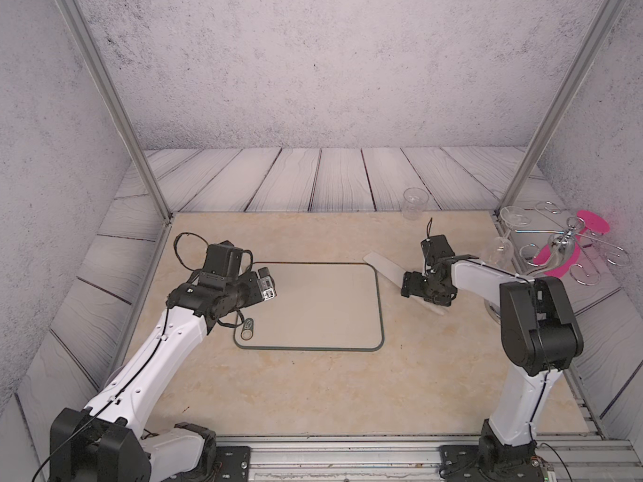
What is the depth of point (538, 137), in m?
1.030
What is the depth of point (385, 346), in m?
0.928
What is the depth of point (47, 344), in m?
0.726
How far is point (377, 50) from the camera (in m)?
0.874
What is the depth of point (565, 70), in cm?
90.4
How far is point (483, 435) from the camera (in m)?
0.695
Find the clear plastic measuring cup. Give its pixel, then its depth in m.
(415, 198), 1.221 m
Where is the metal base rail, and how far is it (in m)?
(573, 462), 0.757 m
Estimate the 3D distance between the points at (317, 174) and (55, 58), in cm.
70.6
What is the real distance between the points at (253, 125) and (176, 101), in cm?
21.4
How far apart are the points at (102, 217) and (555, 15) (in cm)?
119.9
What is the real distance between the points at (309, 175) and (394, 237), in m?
0.347
